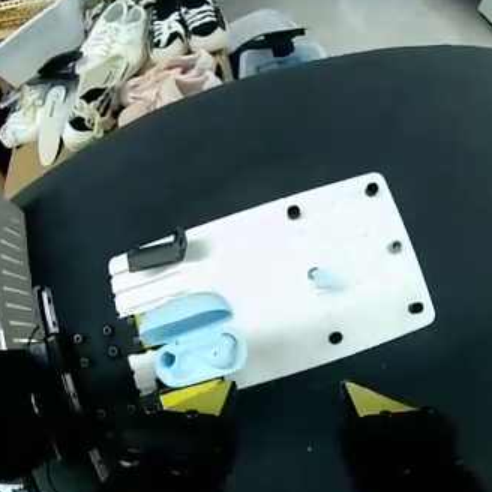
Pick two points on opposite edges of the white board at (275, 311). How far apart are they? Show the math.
Physical size ≈ 15.7 cm
Edge pixels: (243, 212), (296, 372)
Size in the image = √((296 - 243)² + (372 - 212)²) = 169 px
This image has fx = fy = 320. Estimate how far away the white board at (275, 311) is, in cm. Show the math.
Depth = focal length × physical size / size in the image = 320 × 15.7 / 169 = 29.7 cm
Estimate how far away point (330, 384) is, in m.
0.276
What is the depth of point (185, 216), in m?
0.311
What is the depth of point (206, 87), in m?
0.528
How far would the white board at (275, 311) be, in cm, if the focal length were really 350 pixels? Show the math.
Depth = focal length × physical size / size in the image = 350 × 15.7 / 169 = 32.5 cm
